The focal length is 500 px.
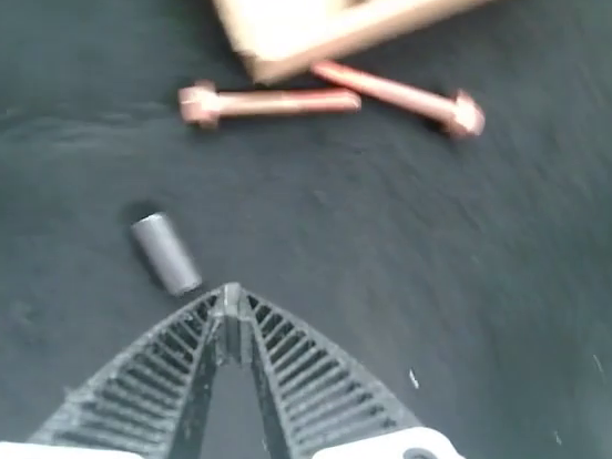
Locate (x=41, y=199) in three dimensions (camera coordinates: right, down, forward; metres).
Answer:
(-0.115, -0.013, 0.214)

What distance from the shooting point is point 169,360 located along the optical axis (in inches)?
3.88

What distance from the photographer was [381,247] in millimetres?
233

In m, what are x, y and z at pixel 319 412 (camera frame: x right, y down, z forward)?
(0.002, 0.032, 0.088)

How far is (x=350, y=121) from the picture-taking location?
230mm

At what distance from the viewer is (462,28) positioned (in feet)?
0.777

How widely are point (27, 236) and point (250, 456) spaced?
0.454 ft

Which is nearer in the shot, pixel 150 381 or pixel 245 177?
pixel 150 381

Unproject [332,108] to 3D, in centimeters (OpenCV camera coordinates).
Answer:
(1.1, -5.4, 22.4)

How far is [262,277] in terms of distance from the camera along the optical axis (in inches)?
8.89

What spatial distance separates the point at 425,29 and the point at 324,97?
0.058 metres

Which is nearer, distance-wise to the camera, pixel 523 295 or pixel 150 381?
pixel 150 381

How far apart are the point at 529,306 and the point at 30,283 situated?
226 millimetres

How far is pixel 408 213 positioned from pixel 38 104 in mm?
170

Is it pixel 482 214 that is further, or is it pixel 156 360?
pixel 482 214

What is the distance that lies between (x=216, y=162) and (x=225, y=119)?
0.064 feet

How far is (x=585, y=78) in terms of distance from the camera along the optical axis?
24.4cm

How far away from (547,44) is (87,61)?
0.209 meters

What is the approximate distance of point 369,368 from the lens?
9.21 inches

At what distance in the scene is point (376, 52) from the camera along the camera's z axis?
0.762 ft

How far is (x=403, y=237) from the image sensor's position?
0.769ft
